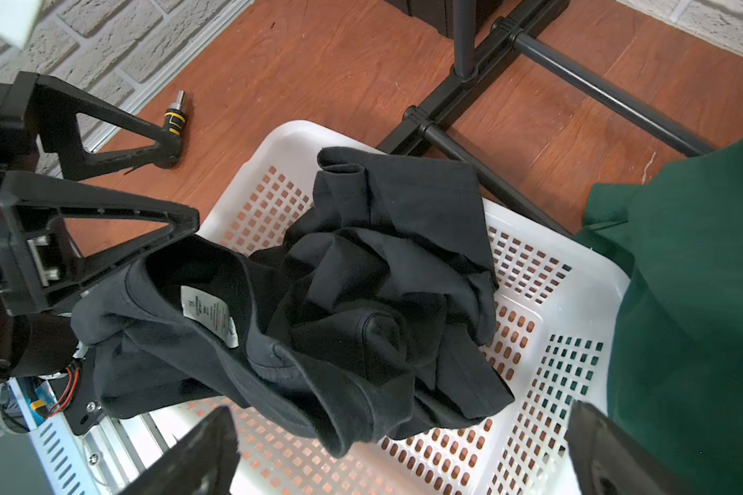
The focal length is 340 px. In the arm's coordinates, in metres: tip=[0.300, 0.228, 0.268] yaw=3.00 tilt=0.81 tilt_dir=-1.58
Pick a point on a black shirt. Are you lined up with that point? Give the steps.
Black shirt: at (384, 276)
Where the gripper would land, going straight down: (438, 381)
Error right in the picture ≈ -0.045 m
Error up in the picture ≈ 0.081 m
Picture right, in the arm's axes = (cos(yaw), sin(yaw)) = (cos(3.00), sin(3.00)) = (-0.990, 0.141)
Picture up, in the arm's axes = (-sin(yaw), cos(yaw)) = (-0.141, -0.990)
Move = error right · picture right + error up · picture up = -0.045 · (-0.990, 0.141) + 0.081 · (-0.141, -0.990) = (0.033, -0.087) m
Goal = tip + move = (0.300, 0.228) + (0.033, -0.087) = (0.333, 0.141) m
Length of the move = √(0.033² + (-0.087)²) = 0.093 m
Lined up (within 0.02 m)? 0.093 ≥ 0.02, so no
